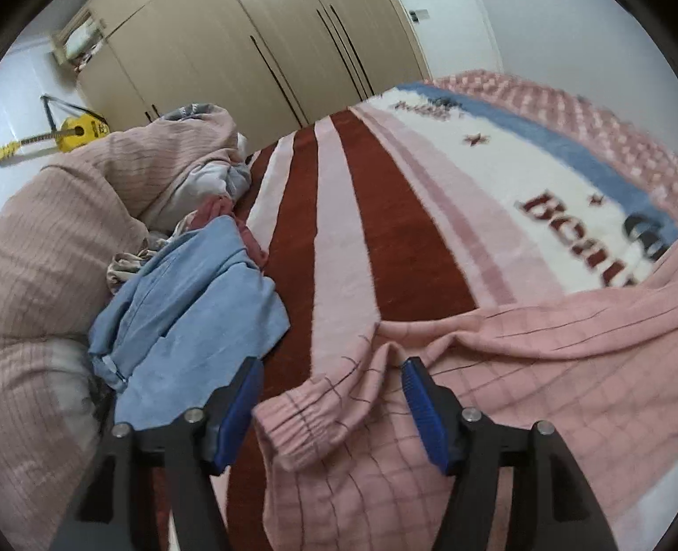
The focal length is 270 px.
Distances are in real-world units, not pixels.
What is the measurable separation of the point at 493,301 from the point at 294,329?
16.9cm

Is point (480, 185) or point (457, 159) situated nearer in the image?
point (480, 185)

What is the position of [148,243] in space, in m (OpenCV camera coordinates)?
(-0.287, -0.053, 0.335)

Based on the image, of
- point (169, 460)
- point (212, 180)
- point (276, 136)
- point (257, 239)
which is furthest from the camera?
point (276, 136)

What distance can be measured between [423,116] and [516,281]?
48.3 centimetres

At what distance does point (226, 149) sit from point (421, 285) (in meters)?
0.590

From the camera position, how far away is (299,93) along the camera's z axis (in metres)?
1.369

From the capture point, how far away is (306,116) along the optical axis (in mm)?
1482

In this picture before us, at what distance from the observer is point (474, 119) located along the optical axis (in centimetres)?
41.0

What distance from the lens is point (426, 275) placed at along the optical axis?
0.716ft

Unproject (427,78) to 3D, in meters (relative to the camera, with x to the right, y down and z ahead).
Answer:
(0.574, -1.289, 1.349)

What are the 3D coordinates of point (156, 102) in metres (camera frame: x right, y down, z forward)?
(-1.169, -1.150, 1.191)

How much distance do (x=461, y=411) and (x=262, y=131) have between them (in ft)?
5.814

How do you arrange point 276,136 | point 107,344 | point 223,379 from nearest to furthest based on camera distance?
1. point 223,379
2. point 107,344
3. point 276,136

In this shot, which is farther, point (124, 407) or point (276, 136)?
point (276, 136)

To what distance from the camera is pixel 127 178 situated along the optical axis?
1.141 feet

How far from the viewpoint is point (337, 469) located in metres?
0.106

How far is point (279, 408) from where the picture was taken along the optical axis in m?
0.103

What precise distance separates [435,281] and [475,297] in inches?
1.46

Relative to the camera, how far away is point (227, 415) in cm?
7.2

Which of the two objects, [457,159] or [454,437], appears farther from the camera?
[457,159]

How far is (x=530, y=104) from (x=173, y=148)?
0.778 m

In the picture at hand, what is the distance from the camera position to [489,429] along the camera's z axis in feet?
0.202
